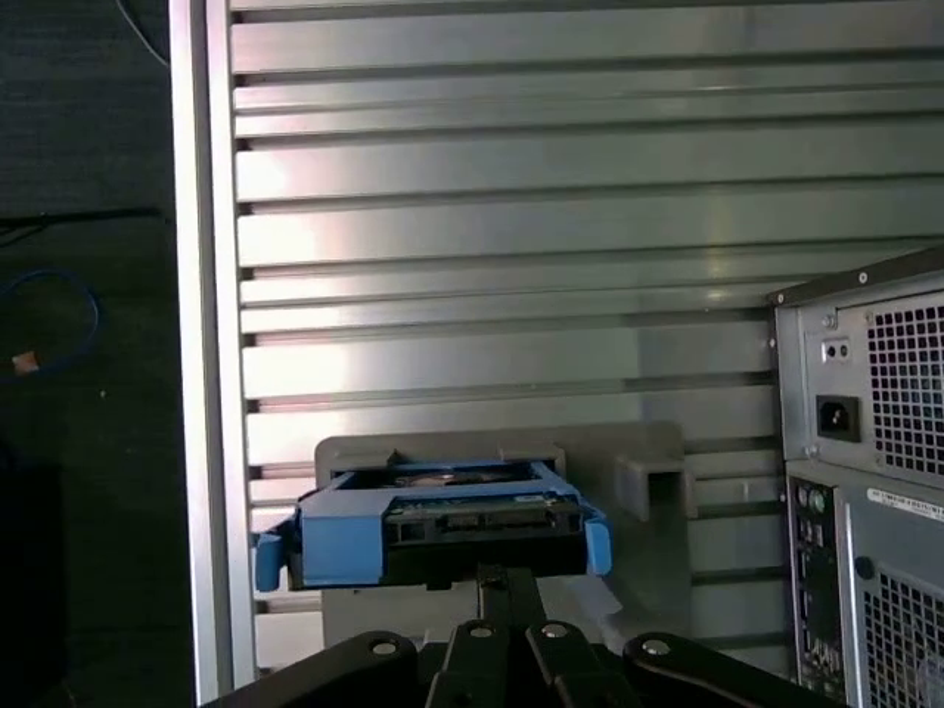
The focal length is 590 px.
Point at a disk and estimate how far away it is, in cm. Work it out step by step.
Location: (434, 524)
Edge pixels: (264, 531), (605, 520)
Span in pixels = sqrt((605 - 264)^2 + (531 - 520)^2) = 341 px
Real span: about 11.5 cm
Distance = focal length * real span / span in pixels = 590 * 11.5 / 341 = 19.9 cm
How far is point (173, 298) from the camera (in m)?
1.171
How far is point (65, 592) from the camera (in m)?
1.138
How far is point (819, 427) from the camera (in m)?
0.327
